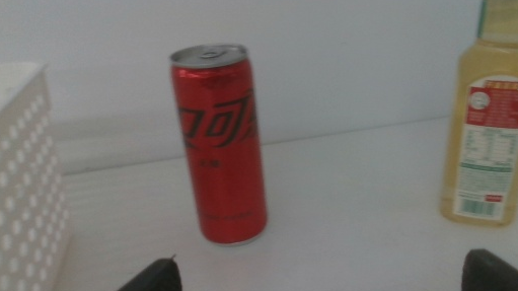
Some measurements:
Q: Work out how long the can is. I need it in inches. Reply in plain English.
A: In the real world, the longest dimension of the can is about 6.0 in.
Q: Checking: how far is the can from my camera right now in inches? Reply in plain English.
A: From where the picture was taken, the can is about 12.7 in away.
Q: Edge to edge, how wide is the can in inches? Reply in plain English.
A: The can is roughly 2.1 in across.
